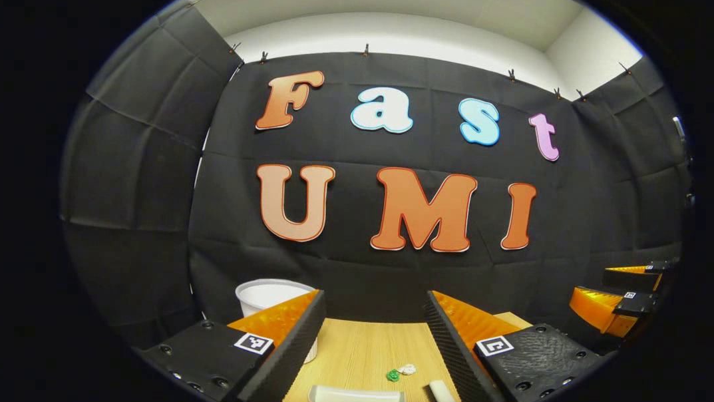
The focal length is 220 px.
Checking: how far is the spot at (277, 343) from my camera right now in centimetres? Roughly is fine.
About 7 centimeters.
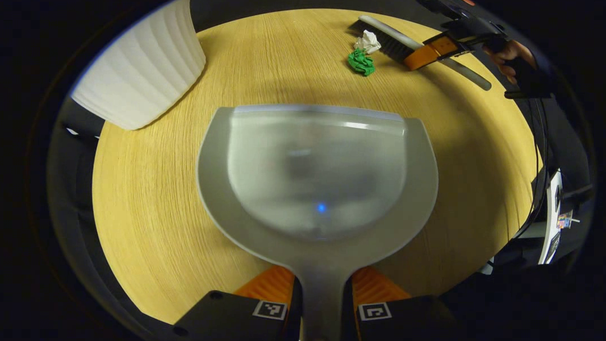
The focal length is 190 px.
Checking: how far is the grey dustpan at (317, 173) from my camera right now in centimetres? Roughly is fine.
About 14 centimeters.
